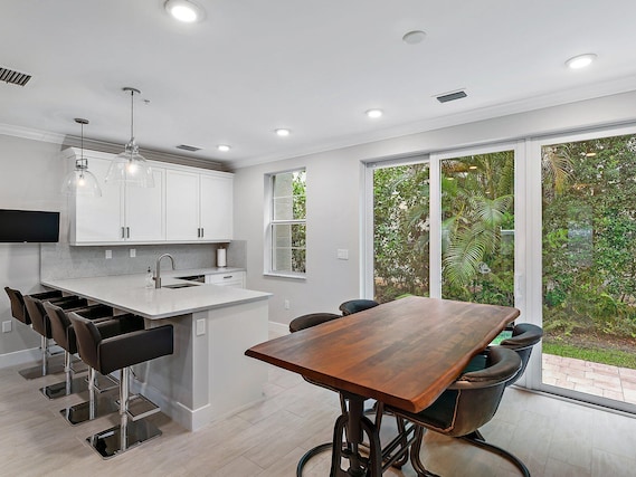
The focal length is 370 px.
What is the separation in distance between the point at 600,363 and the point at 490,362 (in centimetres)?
199

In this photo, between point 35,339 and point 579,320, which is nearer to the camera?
point 579,320

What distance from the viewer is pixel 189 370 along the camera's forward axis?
265 cm

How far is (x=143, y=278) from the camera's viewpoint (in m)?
4.29

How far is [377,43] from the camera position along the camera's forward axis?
2.19 m

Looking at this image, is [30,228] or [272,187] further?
[272,187]

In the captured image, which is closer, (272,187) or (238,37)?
(238,37)

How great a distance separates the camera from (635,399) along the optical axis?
2.71m

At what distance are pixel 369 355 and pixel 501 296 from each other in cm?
231

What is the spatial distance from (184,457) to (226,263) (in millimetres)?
3737

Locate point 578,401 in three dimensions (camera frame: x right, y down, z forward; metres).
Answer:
(2.12, 1.33, 2.90)

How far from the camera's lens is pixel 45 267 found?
4114 millimetres

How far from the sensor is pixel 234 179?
18.8ft

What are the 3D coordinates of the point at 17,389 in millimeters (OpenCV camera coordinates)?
(-2643, 1329, 3312)

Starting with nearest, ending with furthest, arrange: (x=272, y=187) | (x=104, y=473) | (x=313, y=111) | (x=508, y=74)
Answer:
(x=104, y=473) → (x=508, y=74) → (x=313, y=111) → (x=272, y=187)

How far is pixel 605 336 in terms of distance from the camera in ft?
9.36

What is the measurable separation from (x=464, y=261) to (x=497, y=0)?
7.64ft

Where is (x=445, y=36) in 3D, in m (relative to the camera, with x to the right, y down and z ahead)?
(0.74, -1.18, 2.10)

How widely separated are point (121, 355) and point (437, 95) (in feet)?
9.85

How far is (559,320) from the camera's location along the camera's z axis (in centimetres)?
304

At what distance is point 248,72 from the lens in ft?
8.60

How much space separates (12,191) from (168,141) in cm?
164

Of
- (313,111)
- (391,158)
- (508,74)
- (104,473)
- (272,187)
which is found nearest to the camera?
(104,473)
